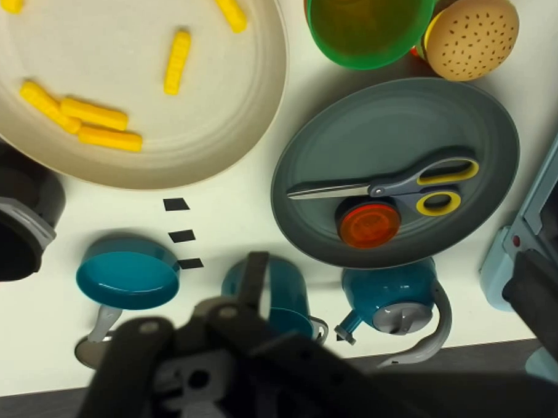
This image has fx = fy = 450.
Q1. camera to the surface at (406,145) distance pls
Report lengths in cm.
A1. Around 44.6 cm.

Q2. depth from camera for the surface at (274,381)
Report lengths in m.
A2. Around 0.090 m.

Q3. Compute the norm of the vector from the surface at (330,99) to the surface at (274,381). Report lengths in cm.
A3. Approximately 35.3 cm.

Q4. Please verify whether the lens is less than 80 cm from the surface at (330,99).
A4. Yes

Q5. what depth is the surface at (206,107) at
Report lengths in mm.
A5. 406 mm from the camera.

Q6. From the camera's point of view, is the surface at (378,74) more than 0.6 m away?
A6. No

